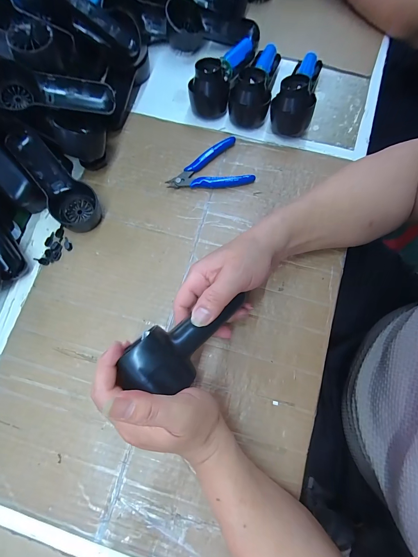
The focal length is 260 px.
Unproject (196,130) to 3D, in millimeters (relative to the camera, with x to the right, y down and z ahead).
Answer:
(-20, -224, 430)

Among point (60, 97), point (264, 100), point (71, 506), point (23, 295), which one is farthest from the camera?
point (264, 100)

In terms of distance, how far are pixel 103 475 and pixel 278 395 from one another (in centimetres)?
21.9

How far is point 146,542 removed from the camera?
237 millimetres

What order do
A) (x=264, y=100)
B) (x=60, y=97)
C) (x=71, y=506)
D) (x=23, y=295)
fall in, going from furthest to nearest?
1. (x=264, y=100)
2. (x=60, y=97)
3. (x=23, y=295)
4. (x=71, y=506)

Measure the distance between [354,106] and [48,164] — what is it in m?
0.470

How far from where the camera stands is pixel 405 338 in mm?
296

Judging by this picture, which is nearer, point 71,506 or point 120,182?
point 71,506

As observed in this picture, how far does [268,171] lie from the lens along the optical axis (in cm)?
40.1

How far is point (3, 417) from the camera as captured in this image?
279 millimetres

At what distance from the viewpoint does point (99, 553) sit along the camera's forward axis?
0.766 ft

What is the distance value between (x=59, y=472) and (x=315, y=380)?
1.026 feet

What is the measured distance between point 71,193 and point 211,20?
367 mm

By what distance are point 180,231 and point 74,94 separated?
0.230 m

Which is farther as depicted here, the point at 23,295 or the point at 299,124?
the point at 299,124

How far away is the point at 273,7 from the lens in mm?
519

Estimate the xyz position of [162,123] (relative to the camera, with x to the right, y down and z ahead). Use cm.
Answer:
(-7.4, -23.9, 43.7)

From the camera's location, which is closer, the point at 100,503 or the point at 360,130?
the point at 100,503

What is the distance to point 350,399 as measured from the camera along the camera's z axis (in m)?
0.323

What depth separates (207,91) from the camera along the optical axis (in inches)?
15.92

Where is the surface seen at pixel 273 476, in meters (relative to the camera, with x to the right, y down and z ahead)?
(0.071, 0.223, 0.259)

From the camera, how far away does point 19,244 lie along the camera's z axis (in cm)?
36.5

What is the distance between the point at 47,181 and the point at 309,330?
401mm
